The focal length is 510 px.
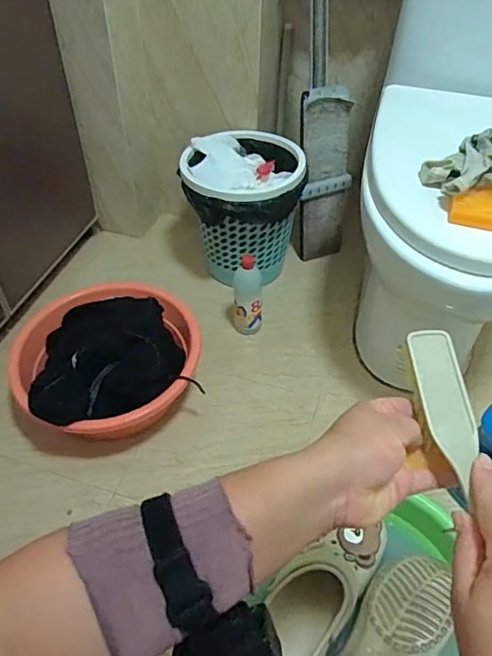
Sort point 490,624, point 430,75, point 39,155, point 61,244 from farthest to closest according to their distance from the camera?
point 61,244 > point 39,155 > point 430,75 > point 490,624

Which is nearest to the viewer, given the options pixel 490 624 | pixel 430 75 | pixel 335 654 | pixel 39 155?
pixel 490 624

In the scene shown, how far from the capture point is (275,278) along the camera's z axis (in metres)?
1.22

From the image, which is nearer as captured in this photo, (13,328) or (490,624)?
(490,624)

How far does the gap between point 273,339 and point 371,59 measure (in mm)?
678

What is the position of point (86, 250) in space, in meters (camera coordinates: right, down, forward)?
(-0.391, -0.195, 1.230)

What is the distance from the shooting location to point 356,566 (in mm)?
687

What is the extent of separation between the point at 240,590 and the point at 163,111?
3.584 feet

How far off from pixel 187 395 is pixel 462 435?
26.87 inches

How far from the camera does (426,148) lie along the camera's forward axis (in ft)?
2.73

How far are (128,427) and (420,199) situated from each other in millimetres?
595

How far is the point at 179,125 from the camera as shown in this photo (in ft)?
3.98

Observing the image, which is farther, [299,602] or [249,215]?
[249,215]

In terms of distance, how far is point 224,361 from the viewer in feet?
3.44

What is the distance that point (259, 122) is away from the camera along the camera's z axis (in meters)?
1.15

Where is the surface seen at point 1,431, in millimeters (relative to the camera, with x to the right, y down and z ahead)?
(-459, 189, 966)

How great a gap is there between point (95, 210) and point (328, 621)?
1003 millimetres

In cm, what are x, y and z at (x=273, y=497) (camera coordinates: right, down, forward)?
(1.8, 10.8, 33.7)

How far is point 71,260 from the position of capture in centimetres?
120.9

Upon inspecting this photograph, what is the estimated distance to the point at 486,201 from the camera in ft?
2.27

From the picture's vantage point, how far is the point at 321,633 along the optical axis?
65.0 cm

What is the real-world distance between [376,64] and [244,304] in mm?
641

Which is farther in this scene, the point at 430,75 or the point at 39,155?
the point at 39,155
